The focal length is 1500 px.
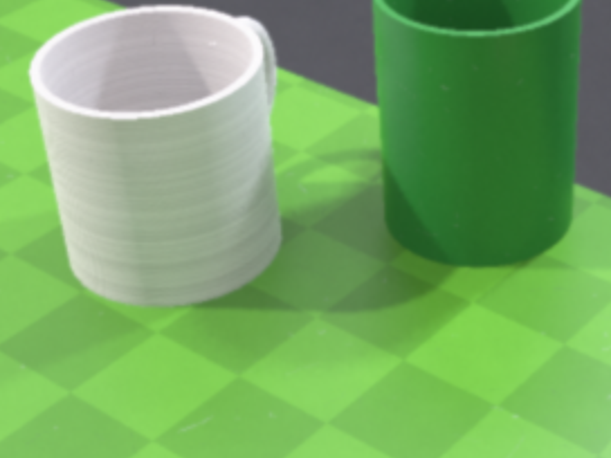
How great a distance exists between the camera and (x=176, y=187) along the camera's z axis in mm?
590

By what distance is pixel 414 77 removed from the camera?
0.59 m

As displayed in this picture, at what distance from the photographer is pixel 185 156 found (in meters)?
0.58

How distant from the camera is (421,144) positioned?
1.979 feet

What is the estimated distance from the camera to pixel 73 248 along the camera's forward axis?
632mm

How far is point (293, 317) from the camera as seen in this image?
1.999 ft
